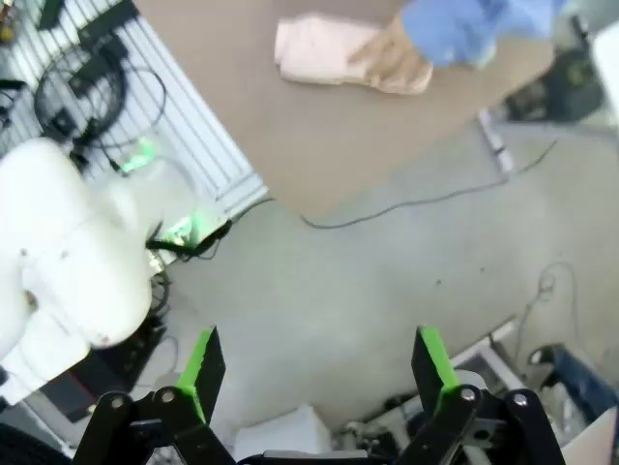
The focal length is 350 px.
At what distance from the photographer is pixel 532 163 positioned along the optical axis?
1481mm

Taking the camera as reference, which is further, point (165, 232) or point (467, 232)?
point (467, 232)

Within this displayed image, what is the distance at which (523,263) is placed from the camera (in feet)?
5.350

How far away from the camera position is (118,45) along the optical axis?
557mm

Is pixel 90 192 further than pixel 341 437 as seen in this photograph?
No

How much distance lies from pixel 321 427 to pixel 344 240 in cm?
102.7

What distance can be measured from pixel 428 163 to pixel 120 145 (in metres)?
1.241

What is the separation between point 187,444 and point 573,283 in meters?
2.303

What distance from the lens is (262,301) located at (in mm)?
1591

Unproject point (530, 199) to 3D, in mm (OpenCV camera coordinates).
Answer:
(1110, -213, 1532)

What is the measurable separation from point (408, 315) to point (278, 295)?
0.645 meters

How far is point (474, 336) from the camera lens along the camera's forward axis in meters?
1.734

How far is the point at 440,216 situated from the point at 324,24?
1279 millimetres

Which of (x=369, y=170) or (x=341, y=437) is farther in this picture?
(x=341, y=437)

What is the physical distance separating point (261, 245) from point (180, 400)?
143.3 cm

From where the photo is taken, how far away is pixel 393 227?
1.530m

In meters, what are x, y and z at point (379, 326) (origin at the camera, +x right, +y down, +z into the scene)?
(0.336, 0.420, 1.669)

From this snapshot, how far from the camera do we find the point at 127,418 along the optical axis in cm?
8.4

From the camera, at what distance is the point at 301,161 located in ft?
1.718

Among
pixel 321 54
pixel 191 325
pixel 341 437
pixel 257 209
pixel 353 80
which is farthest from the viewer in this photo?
pixel 341 437

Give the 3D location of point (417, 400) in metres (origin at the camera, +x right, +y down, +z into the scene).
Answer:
(0.583, 0.874, 1.738)

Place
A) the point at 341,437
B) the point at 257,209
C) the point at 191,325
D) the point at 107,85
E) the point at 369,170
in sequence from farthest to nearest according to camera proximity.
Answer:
the point at 341,437 → the point at 191,325 → the point at 257,209 → the point at 107,85 → the point at 369,170

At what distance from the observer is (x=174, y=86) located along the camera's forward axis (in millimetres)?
606
